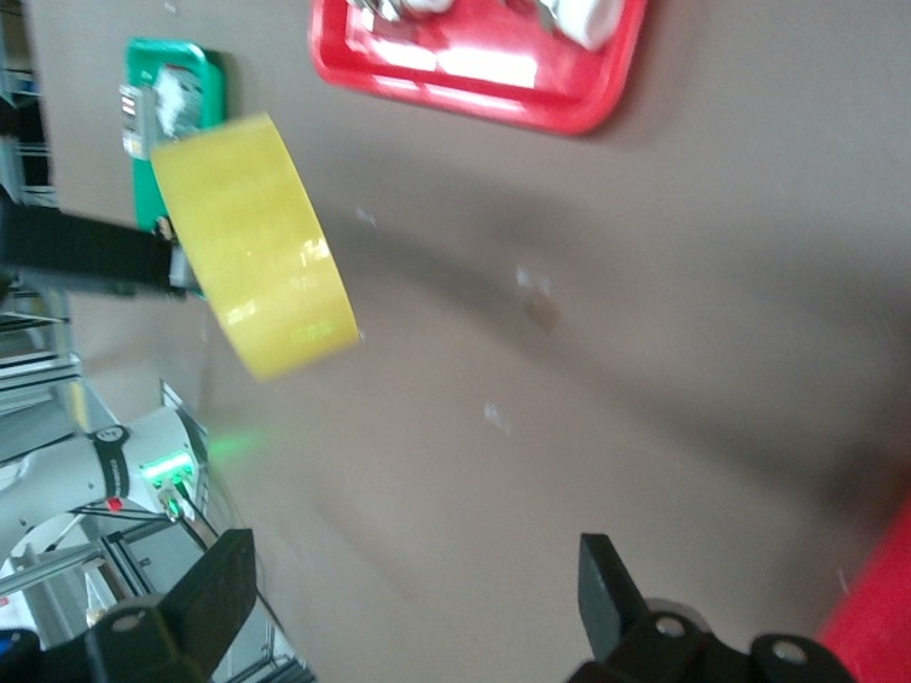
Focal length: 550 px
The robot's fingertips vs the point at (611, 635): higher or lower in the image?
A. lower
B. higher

B.

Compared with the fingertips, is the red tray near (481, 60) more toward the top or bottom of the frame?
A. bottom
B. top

B.

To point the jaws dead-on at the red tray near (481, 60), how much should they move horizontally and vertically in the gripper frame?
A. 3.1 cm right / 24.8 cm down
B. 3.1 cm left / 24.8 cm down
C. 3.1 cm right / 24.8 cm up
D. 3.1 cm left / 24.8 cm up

C.

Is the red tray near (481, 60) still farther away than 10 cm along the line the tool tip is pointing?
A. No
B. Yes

B.

